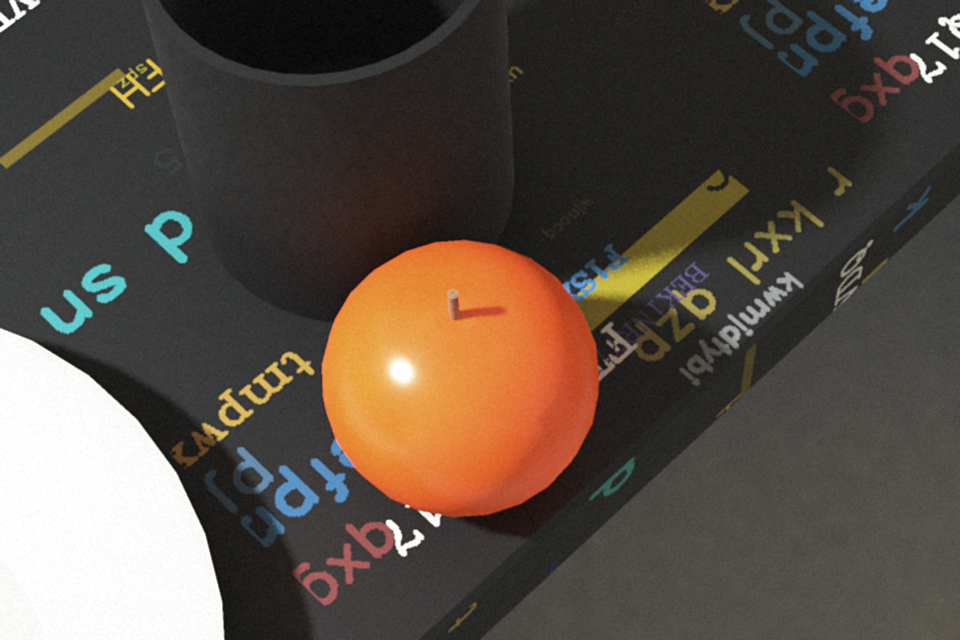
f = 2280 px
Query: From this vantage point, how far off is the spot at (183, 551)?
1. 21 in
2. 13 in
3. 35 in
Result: 1.
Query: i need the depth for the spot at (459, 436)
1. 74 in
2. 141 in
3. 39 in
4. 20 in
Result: 4.
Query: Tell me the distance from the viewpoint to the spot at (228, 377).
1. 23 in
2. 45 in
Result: 1.
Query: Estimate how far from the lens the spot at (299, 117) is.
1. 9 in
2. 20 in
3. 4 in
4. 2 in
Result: 2.
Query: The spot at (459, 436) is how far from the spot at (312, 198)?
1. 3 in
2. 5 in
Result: 1.
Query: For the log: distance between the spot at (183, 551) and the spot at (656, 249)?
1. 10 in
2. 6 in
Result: 2.
